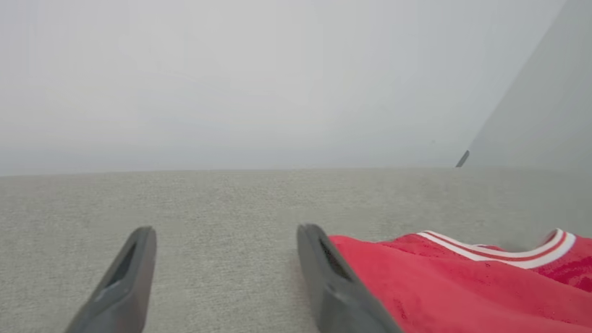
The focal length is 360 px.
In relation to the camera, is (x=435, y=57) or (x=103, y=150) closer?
(x=103, y=150)

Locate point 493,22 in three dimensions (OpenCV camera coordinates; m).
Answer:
(0.316, -0.232, 0.637)

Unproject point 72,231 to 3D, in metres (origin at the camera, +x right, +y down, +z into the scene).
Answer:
(-0.192, 0.056, 0.274)

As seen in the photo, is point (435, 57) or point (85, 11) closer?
point (85, 11)

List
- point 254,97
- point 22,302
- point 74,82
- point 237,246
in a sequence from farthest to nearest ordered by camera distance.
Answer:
point 254,97
point 74,82
point 237,246
point 22,302

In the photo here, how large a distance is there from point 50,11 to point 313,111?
388 mm

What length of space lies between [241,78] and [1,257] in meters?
0.361

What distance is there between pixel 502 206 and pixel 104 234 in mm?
436

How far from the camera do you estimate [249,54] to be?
1.587 ft

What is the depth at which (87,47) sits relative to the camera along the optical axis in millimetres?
388

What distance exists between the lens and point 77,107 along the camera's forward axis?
42.1cm

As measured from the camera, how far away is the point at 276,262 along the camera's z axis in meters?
0.301

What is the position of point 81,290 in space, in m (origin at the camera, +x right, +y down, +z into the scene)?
(-0.160, 0.093, 0.237)

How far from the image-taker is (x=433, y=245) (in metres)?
0.330

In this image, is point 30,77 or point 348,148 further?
point 348,148

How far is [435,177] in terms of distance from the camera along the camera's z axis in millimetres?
471

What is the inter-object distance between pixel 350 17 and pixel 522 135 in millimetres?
576

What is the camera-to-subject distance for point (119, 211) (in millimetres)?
304

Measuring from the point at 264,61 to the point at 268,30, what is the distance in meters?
0.042

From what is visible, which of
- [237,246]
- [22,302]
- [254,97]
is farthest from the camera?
[254,97]

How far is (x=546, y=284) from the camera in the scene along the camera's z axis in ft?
1.035

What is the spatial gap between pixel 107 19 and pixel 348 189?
0.338 m

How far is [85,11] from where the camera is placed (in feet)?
1.204
